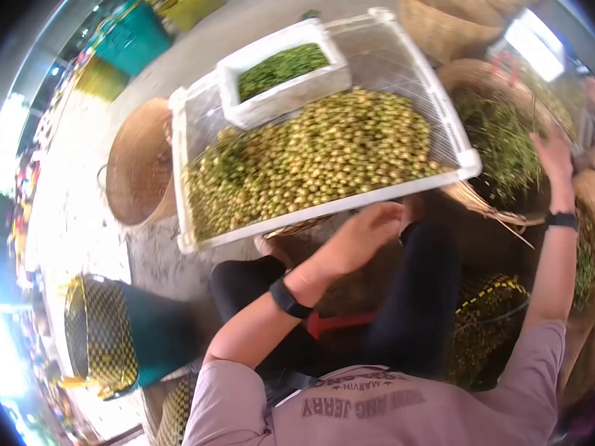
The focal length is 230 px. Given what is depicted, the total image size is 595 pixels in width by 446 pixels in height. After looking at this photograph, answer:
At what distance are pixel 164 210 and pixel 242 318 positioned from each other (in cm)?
68.4

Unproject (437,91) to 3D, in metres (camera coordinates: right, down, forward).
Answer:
(0.351, -0.342, 0.433)

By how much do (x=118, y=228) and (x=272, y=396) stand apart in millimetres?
1986

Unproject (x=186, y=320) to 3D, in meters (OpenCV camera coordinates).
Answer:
(-0.695, 0.594, 1.207)

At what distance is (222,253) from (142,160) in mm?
762

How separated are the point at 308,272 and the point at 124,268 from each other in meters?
1.938

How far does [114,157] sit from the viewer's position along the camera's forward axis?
3.088 feet

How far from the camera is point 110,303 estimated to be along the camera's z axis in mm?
676

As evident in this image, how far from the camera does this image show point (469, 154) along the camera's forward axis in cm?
39.8

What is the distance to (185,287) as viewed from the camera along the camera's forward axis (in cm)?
122.4

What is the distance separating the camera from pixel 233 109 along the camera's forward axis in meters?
0.522

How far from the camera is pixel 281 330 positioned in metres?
0.304

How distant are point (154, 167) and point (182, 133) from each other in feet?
2.421

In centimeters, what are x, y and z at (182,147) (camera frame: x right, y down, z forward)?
(-39.2, -25.9, 67.7)

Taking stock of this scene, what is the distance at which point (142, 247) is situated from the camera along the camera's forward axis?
1.443m

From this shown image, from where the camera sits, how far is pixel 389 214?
0.322 meters

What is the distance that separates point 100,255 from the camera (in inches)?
65.68

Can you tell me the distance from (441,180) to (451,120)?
0.532 ft
